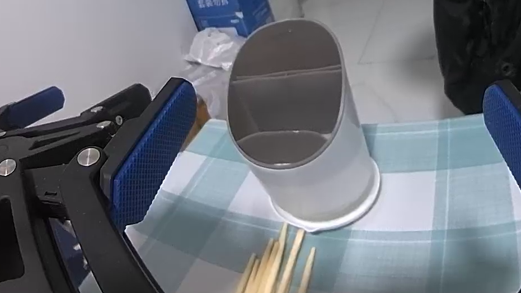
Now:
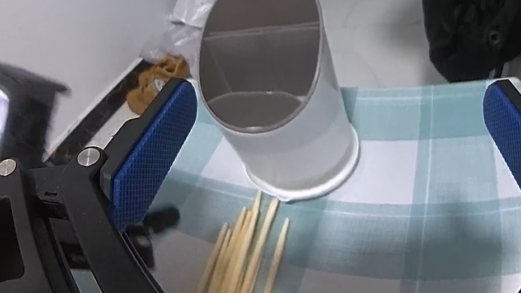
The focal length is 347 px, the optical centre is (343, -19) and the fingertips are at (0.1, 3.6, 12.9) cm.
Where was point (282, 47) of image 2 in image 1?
[306, 89]
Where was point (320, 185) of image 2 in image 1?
[345, 215]
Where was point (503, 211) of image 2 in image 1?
[519, 232]
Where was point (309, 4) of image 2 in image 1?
[331, 49]
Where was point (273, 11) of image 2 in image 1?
[297, 56]
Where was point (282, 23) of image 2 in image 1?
[306, 67]
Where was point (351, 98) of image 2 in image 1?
[372, 133]
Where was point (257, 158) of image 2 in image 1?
[284, 192]
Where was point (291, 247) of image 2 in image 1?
[317, 274]
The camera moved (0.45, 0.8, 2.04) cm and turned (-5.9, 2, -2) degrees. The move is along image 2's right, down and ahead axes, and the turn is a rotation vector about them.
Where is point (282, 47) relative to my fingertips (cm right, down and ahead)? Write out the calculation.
Match in image 1: (306, 89)
Lens distortion: small
With the camera's turn undone = (306, 89) rotated by (5.9, -2, 2) degrees = (292, 50)
Parallax in x = 292 - 282 = 10 px
Pixels from centre = 292 - 343 = -51 px
Depth = (focal length × move right - pixels from centre × move ahead) / parallax = (347 × 0.45 - (-51) × 2.04) / 10 = (156.15 - (-104.04)) / 10 = 260.19 / 10 = 26.0 cm
Right of the camera ≈ -4.7 cm
Down from the camera ≈ 5.1 cm
From the fingertips = (right, down, depth) - fingertips = (-4.7, 5.1, 26.0) - (0.1, 3.6, 12.9) = (-4.8, 1.5, 13.1) cm
Between the fingers? no
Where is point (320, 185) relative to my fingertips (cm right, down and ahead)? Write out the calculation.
Match in image 1: (345, 215)
Lens distortion: too large to triangulate
Depth ≈ 26.4 cm
Right of the camera ≈ -2.0 cm
Down from the camera ≈ 17.8 cm
From the fingertips = (right, down, depth) - fingertips = (-2.0, 17.8, 26.4) - (0.1, 3.6, 12.9) = (-2.1, 14.2, 13.5) cm
Between the fingers? no
